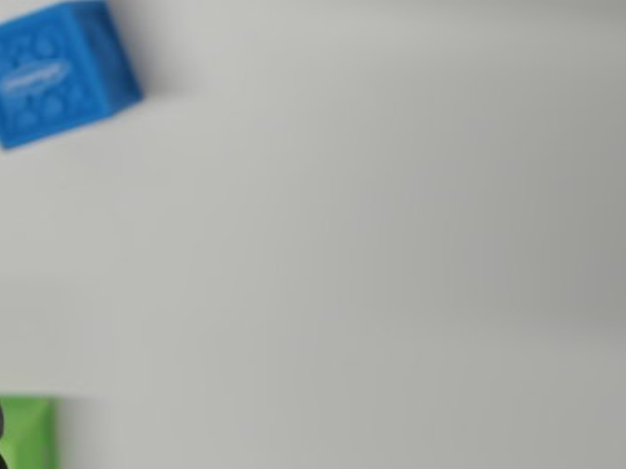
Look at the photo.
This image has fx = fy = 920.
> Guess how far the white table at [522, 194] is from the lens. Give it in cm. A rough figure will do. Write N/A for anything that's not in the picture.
About 46 cm.
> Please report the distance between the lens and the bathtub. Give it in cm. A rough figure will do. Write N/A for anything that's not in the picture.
N/A
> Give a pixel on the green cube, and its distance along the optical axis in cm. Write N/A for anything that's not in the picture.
[30, 464], 49 cm
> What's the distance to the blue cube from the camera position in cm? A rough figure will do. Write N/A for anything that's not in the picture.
About 42 cm.
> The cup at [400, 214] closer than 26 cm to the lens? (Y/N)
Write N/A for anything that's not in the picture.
N/A
